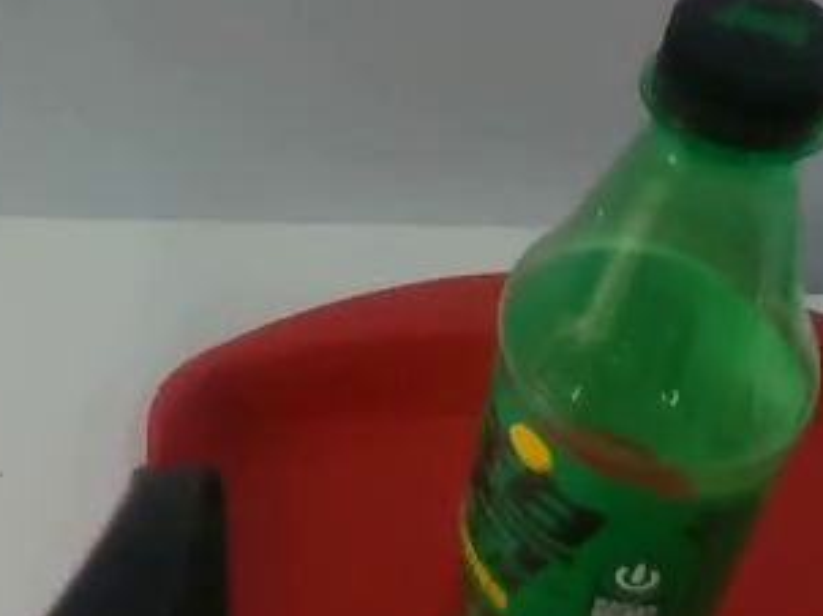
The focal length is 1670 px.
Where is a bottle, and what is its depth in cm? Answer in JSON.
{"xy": [655, 391], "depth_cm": 30.1}
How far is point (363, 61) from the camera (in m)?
0.522
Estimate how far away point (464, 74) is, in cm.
52.9
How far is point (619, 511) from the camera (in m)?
0.309
